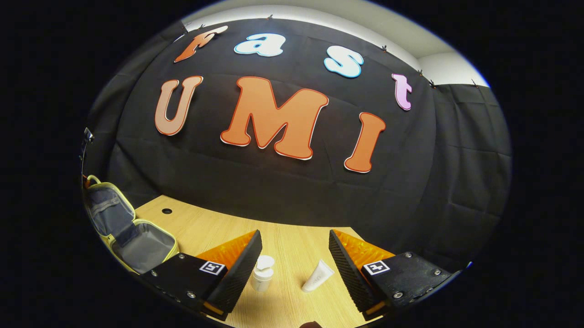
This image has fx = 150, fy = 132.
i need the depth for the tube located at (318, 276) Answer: 24.9 centimeters
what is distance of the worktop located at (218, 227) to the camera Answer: 50.7 centimeters
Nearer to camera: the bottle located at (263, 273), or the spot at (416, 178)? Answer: the bottle located at (263, 273)
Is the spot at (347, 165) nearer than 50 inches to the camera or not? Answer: yes
